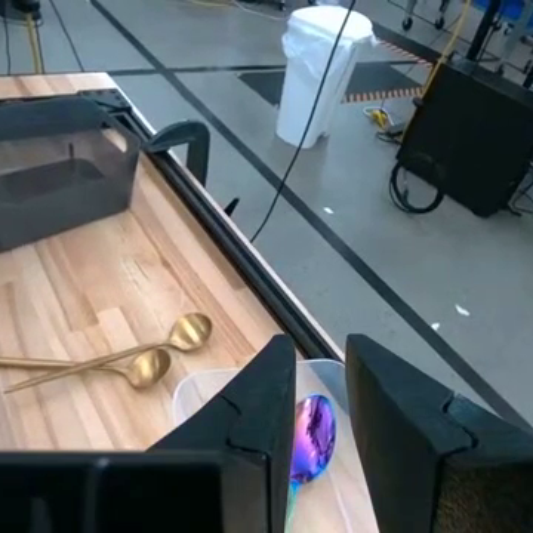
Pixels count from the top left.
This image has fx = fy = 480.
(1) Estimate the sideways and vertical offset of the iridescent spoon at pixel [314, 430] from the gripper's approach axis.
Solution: right by 1.5 cm, down by 18.6 cm
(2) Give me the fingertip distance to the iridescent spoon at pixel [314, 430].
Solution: 27.5 cm
